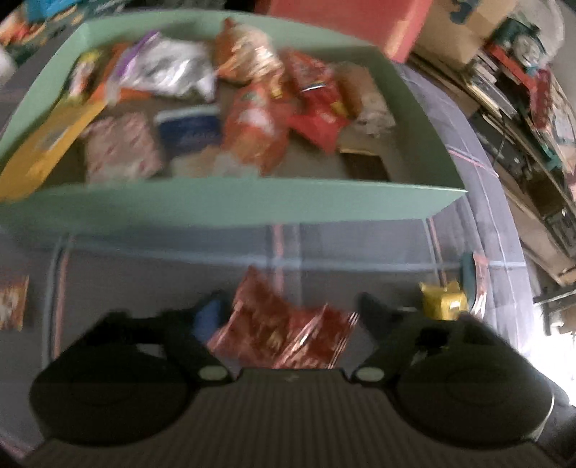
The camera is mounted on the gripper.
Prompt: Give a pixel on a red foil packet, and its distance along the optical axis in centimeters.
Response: x=281, y=331, 14.3 cm

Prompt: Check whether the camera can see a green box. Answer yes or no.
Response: yes

